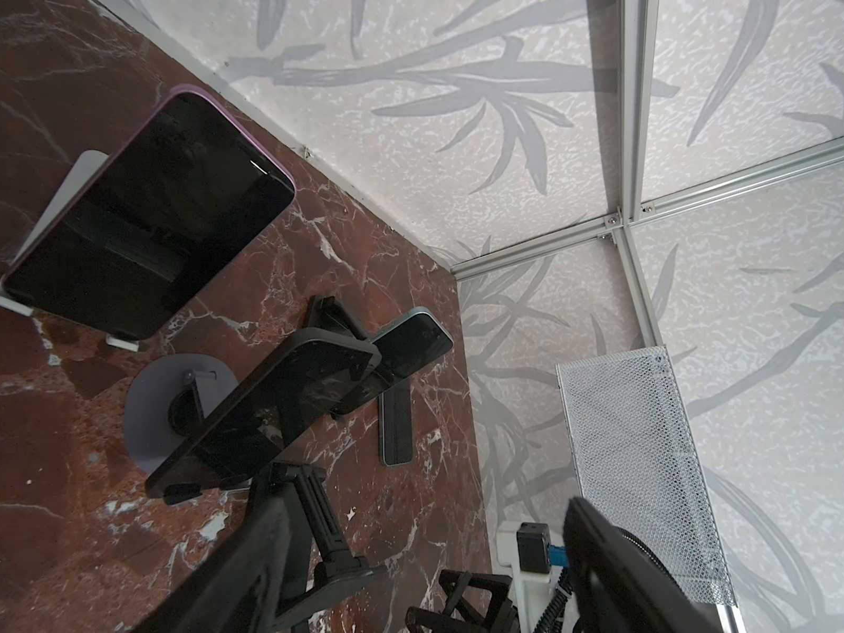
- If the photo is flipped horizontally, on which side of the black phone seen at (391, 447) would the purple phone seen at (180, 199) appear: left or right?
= right
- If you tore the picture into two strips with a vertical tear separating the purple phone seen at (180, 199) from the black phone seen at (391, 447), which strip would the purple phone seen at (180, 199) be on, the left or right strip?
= left
